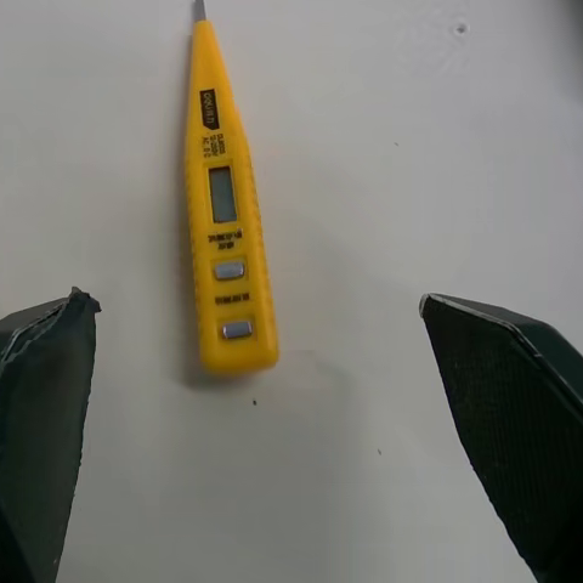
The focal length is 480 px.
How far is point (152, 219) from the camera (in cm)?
12.3
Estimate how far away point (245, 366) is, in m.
0.110
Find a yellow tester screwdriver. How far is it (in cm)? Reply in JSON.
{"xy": [238, 334], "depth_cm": 11.0}
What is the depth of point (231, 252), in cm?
11.5
